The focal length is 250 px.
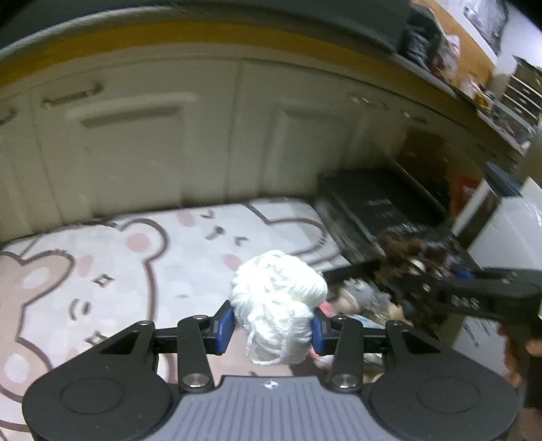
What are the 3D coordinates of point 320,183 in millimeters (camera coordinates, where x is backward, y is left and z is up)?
(-514, -102, 138)

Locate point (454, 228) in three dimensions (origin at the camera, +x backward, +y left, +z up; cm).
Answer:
(-51.4, -45.4, 5.2)

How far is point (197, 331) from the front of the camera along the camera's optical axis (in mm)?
91

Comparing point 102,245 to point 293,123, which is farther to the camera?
point 293,123

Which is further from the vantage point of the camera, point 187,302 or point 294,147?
point 294,147

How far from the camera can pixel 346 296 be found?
36.0 cm

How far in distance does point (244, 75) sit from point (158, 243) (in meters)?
0.31

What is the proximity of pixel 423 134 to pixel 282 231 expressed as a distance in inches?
19.19

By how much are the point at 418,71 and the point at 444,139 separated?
31.8 centimetres

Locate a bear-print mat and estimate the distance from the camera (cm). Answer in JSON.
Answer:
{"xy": [119, 265], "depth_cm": 35.8}

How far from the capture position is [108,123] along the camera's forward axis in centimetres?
30.0

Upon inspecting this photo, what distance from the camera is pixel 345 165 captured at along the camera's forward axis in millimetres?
556

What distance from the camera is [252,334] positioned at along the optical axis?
0.12 metres

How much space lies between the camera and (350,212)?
1.474ft

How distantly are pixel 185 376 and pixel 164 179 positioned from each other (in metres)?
0.43

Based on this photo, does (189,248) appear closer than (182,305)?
No

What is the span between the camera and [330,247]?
0.48 meters

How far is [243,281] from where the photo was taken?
135mm
